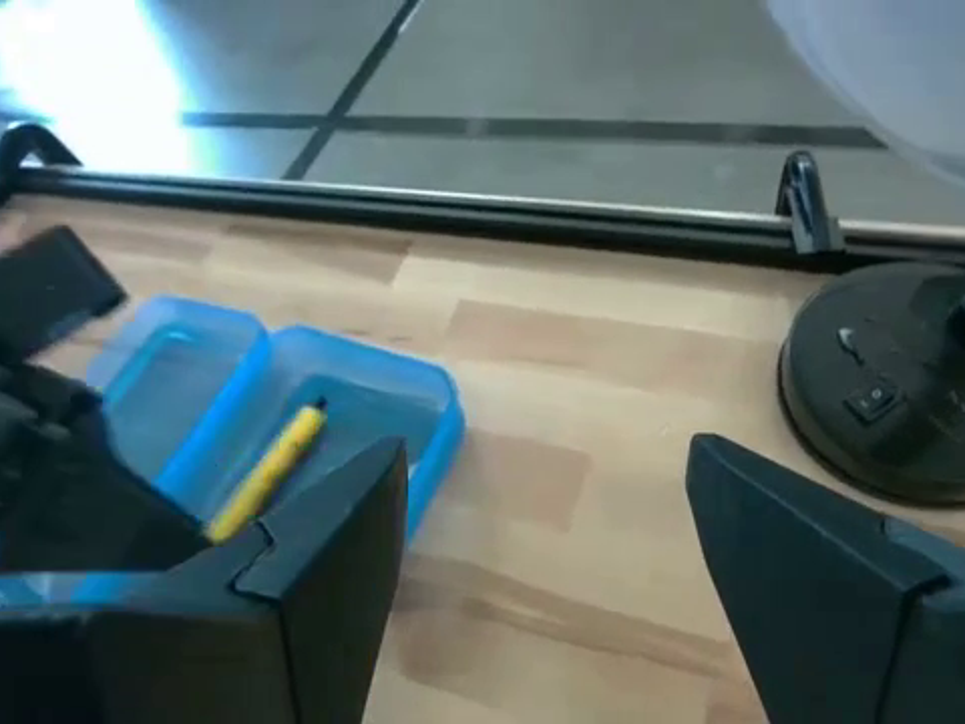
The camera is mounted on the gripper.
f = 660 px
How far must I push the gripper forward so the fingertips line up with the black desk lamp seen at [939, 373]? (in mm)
185 mm more.
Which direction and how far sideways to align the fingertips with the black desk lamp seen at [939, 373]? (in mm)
Estimate: 192 mm to the right.
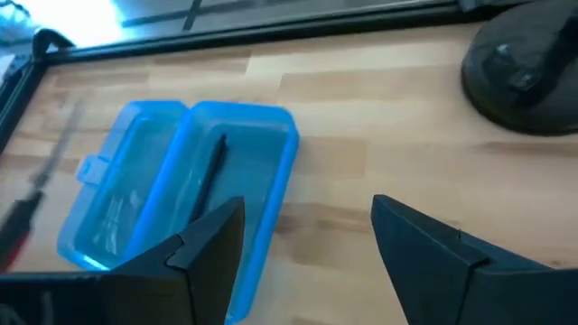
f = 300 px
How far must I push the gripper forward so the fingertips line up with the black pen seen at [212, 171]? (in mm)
218 mm more.
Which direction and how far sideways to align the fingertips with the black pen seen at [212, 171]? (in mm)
Estimate: 97 mm to the left.
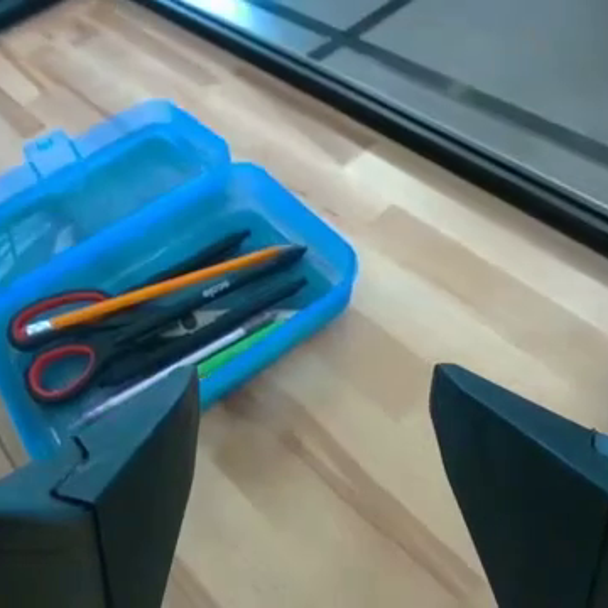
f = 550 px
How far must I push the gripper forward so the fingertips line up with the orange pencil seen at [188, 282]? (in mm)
245 mm more.
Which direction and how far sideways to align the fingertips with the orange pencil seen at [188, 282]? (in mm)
Estimate: 68 mm to the left.
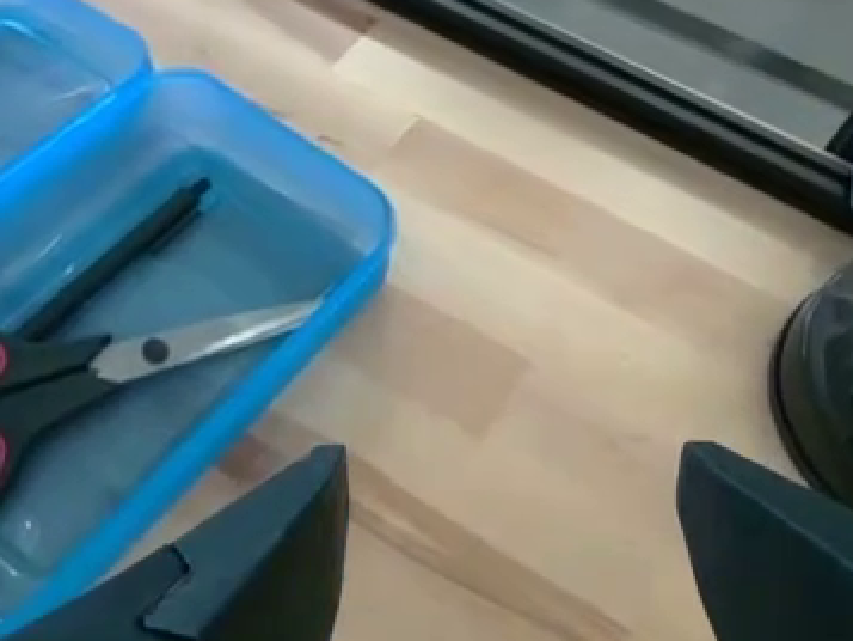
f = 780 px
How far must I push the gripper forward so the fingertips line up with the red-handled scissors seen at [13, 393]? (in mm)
170 mm more.
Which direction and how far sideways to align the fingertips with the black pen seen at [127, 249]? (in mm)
Estimate: 152 mm to the left.
